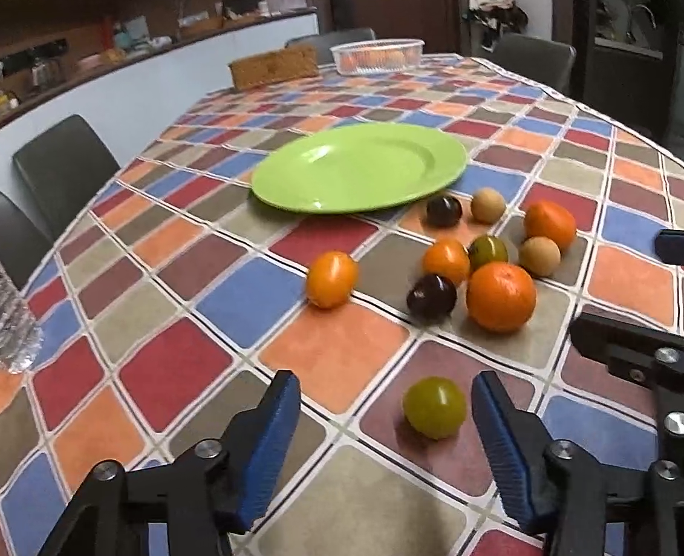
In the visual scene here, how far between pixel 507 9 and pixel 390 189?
2.20 meters

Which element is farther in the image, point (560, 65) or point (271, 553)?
point (560, 65)

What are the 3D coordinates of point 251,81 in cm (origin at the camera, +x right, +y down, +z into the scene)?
(-27.5, -56.7, 95.5)

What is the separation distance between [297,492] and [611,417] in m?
0.16

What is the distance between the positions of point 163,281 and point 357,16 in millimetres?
2461

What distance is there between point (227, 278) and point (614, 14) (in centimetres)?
311.8

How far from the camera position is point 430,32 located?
209.8cm

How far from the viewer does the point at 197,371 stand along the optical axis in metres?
0.21

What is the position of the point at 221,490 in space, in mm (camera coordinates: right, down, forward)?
(-27, 44, 66)

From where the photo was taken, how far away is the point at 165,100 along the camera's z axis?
171.9 centimetres

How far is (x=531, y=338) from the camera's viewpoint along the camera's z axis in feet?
0.62

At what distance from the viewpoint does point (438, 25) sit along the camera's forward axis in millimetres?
2064

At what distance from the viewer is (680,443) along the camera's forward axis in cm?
5.4

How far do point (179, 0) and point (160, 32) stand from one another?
238mm

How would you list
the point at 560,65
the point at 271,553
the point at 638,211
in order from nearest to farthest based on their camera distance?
the point at 271,553 < the point at 638,211 < the point at 560,65

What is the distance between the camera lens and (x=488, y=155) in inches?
14.93

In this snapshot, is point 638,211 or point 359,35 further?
point 359,35

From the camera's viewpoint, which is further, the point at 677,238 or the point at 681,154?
the point at 681,154

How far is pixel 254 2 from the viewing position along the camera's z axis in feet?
5.65

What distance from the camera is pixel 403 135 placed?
416mm

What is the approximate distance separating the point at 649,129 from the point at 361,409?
278.3 centimetres

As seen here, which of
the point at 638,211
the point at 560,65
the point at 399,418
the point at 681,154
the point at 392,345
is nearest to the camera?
the point at 399,418

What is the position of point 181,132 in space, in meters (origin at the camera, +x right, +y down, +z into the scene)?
(-0.354, -0.311, 0.712)
